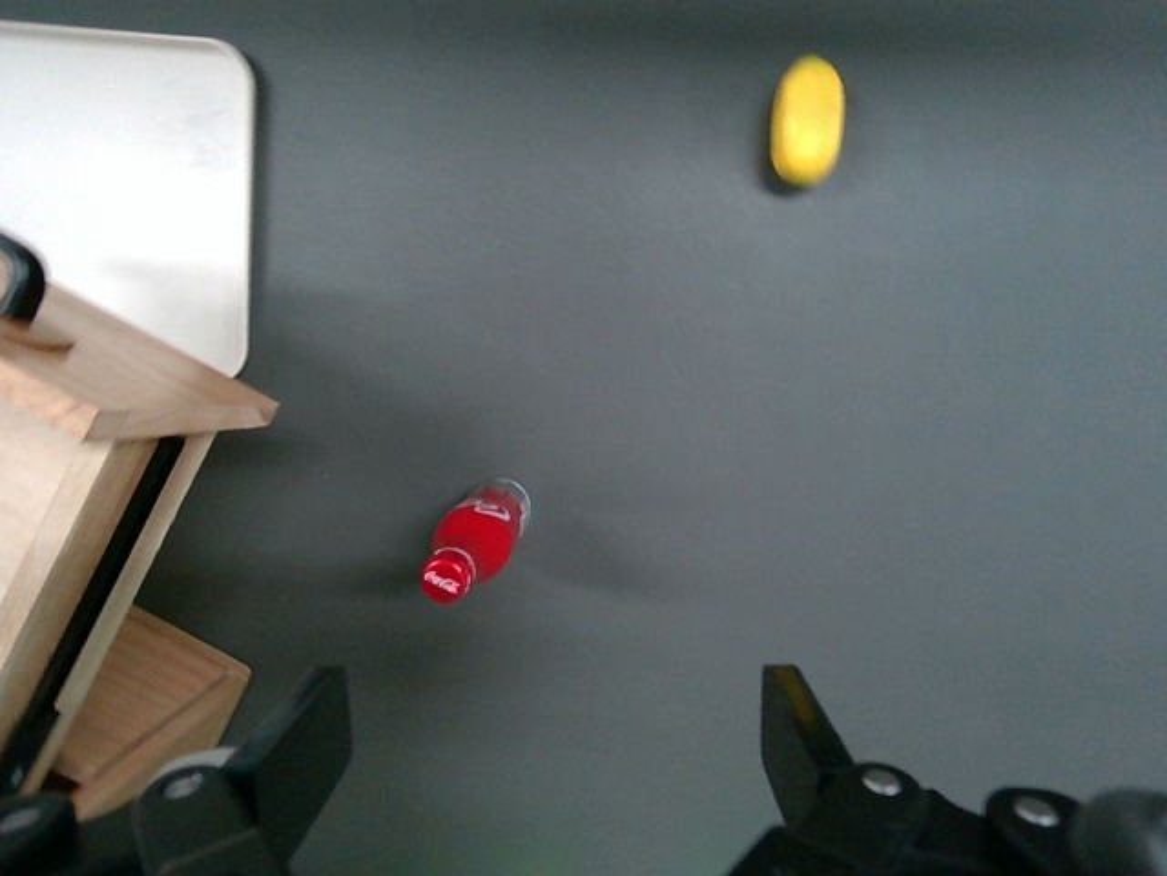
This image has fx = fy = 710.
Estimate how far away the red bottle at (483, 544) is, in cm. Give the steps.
Real size ≈ 5.3 cm
Edge pixels: (440, 523), (510, 558)
Apparent size = √((510 - 440)² + (558 - 523)²) = 78 px
Distance from the camera = focal length · real size / apparent size = 710 · 5.3 / 78 = 48.2 cm
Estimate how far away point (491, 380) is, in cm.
58.0
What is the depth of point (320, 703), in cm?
12.5
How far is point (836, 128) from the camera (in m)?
0.517
